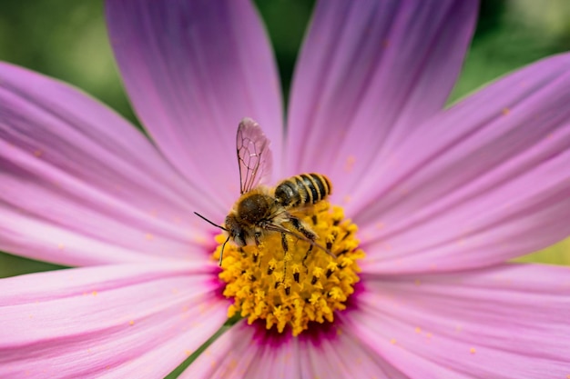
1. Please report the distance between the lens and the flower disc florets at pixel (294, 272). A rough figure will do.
~0.10 metres.
